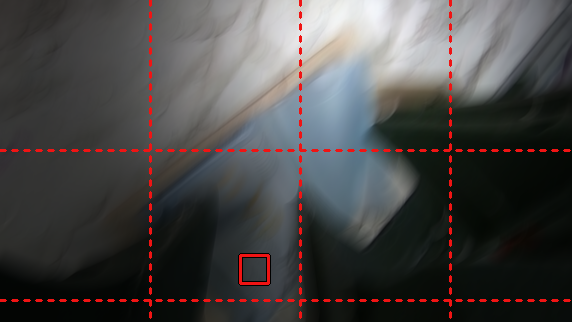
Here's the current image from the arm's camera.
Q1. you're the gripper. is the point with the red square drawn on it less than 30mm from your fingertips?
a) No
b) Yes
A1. a

